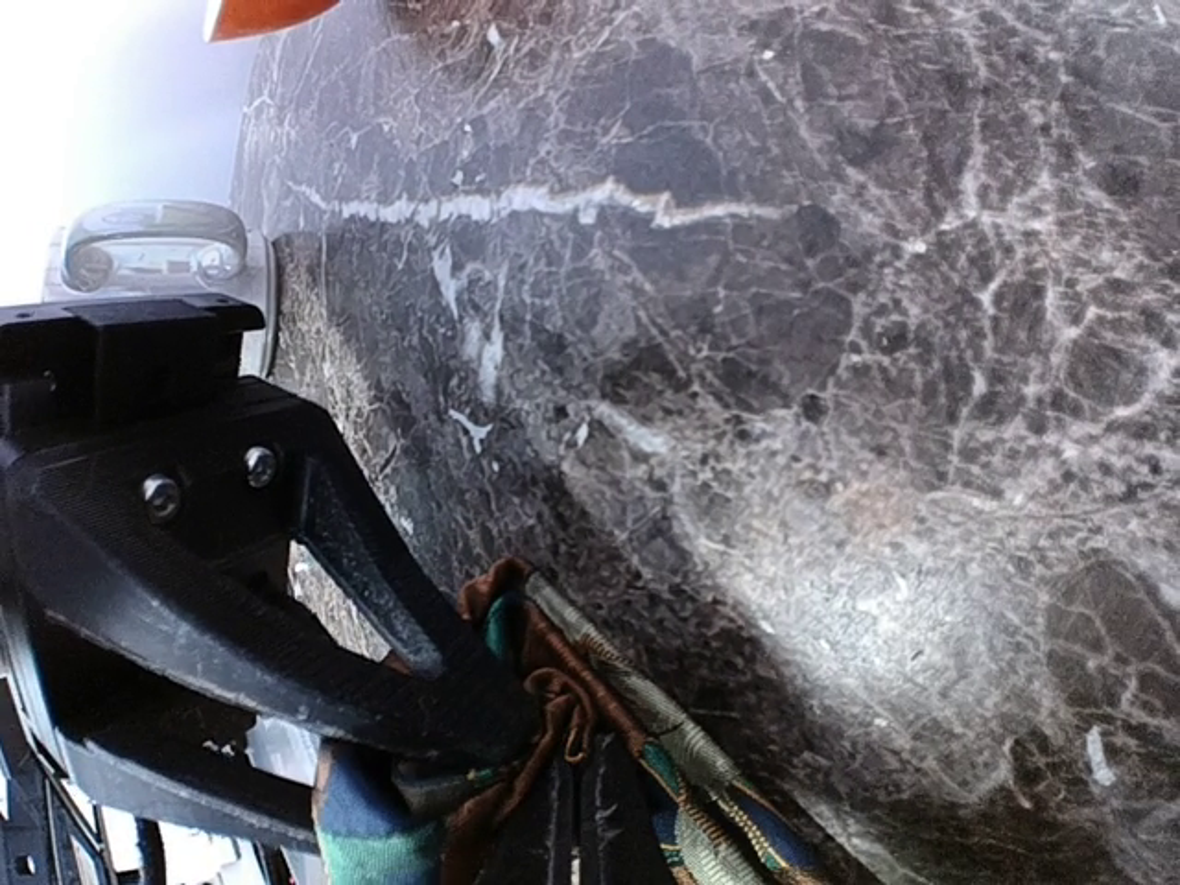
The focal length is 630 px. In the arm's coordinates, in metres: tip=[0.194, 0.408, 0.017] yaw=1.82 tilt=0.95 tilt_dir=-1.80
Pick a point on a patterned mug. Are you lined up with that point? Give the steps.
Patterned mug: pixel (235, 26)
Spot straight below the gripper: (618, 745)
Offset right in the picture ≈ -0.116 m
Offset up in the picture ≈ 0.179 m
Picture right, in the arm's axes = (cos(yaw), sin(yaw)) = (cos(1.82), sin(1.82)) = (-0.247, 0.969)
Picture up, in the arm's axes = (-sin(yaw), cos(yaw)) = (-0.969, -0.247)
Move = offset right · picture right + offset up · picture up = -0.116 · (-0.247, 0.969) + 0.179 · (-0.969, -0.247) = (-0.145, -0.157) m
Target = tip + move = (0.194, 0.408) + (-0.145, -0.157) = (0.049, 0.251) m
Length of the move = √((-0.145)² + (-0.157)²) = 0.214 m
Lined up (within 0.02 m)? 0.214 ≥ 0.02, so no
